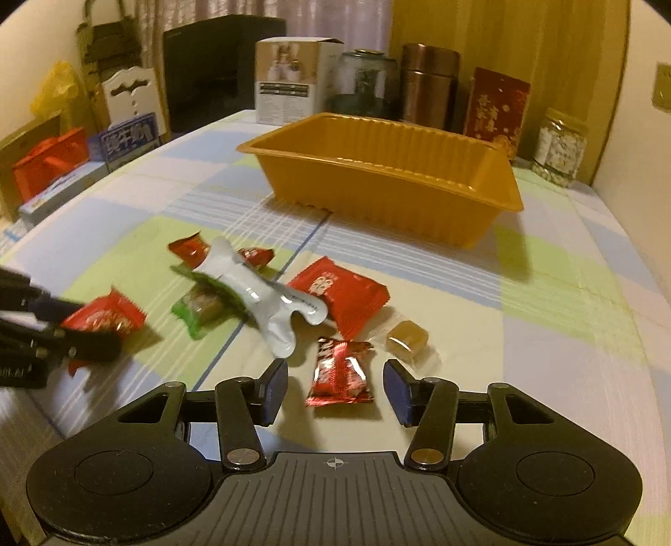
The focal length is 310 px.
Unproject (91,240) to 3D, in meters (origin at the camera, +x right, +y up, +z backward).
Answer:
(-0.264, 0.055, -0.261)

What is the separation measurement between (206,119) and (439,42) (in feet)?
2.287

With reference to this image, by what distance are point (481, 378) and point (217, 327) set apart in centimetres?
17.3

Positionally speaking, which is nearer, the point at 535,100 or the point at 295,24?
the point at 535,100

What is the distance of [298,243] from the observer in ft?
0.892

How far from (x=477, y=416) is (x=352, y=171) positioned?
223mm

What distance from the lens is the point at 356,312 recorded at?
0.193 metres

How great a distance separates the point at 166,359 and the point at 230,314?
55mm

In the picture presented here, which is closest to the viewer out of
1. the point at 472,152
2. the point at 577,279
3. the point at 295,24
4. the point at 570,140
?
the point at 577,279

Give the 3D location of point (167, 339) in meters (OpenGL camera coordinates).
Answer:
(-0.111, -0.032, -0.185)

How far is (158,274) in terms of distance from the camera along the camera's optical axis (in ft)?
0.754

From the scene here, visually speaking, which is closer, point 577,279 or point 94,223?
point 577,279

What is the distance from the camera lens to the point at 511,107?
419mm

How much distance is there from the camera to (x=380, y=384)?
17.1cm

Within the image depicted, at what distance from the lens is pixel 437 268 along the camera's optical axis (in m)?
0.254

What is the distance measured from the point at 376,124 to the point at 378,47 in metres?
1.109

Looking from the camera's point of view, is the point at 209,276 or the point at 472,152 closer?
the point at 209,276

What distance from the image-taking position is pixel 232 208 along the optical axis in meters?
0.312

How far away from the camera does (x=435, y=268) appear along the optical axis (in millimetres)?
253

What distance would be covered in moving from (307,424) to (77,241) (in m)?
0.317

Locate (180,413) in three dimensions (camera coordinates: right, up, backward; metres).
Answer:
(-0.041, -0.033, -0.072)

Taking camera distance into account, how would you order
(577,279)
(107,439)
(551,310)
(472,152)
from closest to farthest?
(107,439) → (551,310) → (577,279) → (472,152)

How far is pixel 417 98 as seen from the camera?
1.532ft
